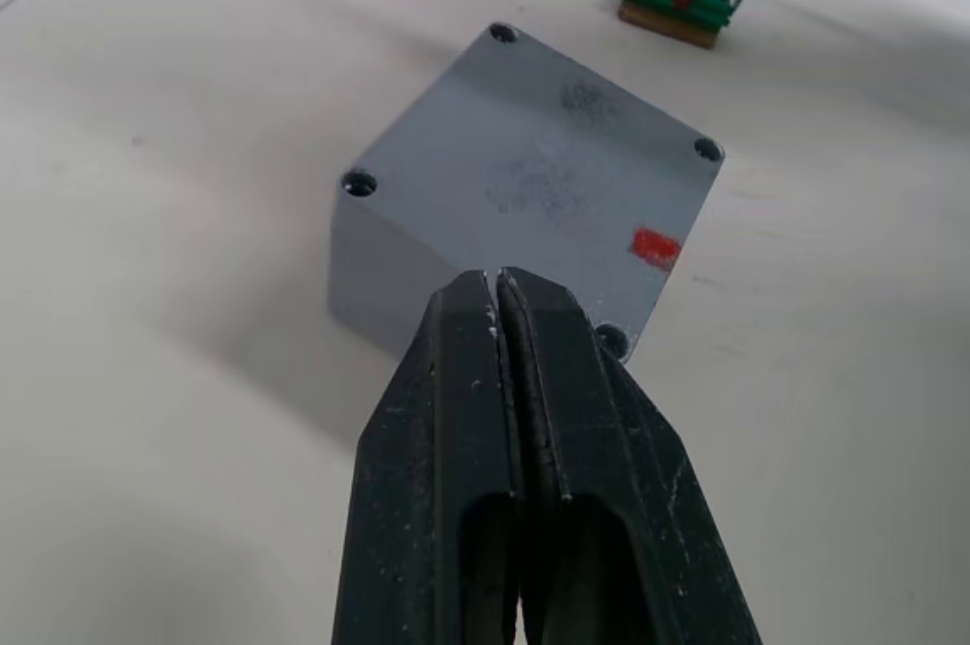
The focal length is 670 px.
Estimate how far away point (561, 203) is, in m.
0.152
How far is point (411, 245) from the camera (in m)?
0.143
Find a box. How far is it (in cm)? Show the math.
Pixel: (394, 277)
Edges: (372, 143), (654, 306)
Span in pixels = √((654 − 372)² + (306 − 143)²) = 326 px
True span ≈ 7.2 cm
Depth = focal length × true span ÷ span in pixels = 670 × 7.2 ÷ 326 = 14.8 cm
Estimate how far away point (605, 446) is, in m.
0.061
